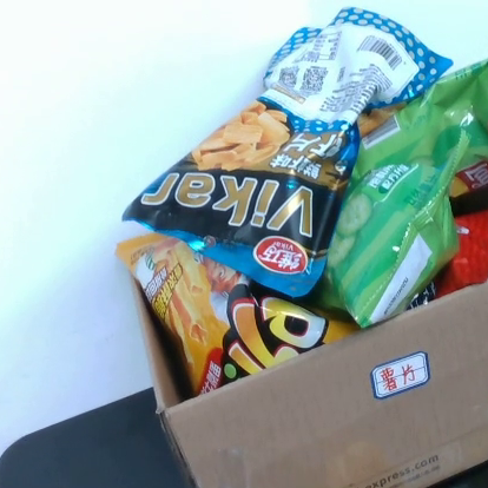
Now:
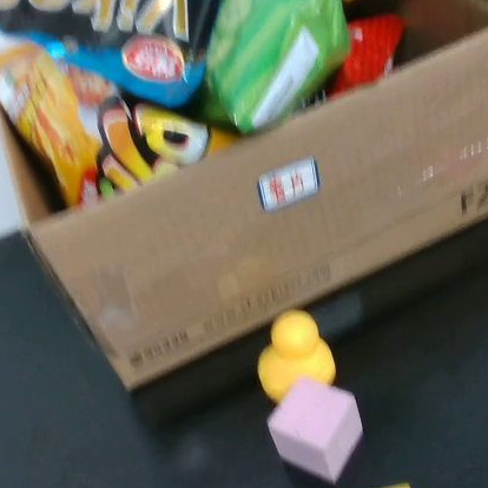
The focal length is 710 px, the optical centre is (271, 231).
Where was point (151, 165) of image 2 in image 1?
[272, 350]
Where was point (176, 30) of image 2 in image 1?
[301, 229]
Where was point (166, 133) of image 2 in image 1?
[288, 320]
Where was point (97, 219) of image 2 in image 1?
[222, 401]
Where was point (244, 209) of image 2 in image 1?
[357, 395]
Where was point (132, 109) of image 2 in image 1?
[258, 297]
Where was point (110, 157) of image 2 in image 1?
[235, 340]
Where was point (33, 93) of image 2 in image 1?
[170, 277]
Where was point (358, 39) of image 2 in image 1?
[465, 234]
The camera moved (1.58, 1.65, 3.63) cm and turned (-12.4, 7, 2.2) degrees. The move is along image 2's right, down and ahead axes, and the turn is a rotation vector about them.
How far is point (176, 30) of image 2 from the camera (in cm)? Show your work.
Match in image 1: (301, 229)
Lens distortion: small
With the camera's turn undone = (301, 229) rotated by (12.4, -7, -2.2) degrees = (210, 73)
Shift in y = 73 - 30 = 43 px
Pixels from centre = 73 - 231 = -158 px
Depth = (focal length × move down - pixels from centre × move ahead) / shift = (710 × 1.65 - (-158) × 3.63) / 43 = (1171.5 - (-573.54)) / 43 = 1745.04 / 43 = 40.6 cm
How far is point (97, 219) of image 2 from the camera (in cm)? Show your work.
Match in image 1: (222, 401)
Lens distortion: small
With the camera's turn undone = (222, 401) rotated by (12.4, -7, -2.2) degrees = (140, 249)
Shift in x = 140 - 97 = 43 px
Pixels from centre = 140 - 271 = -131 px
Depth = (focal length × move right - pixels from centre × move ahead) / shift = (710 × 1.58 - (-131) × 3.63) / 43 = (1121.8 - (-475.53)) / 43 = 1597.33 / 43 = 37.1 cm
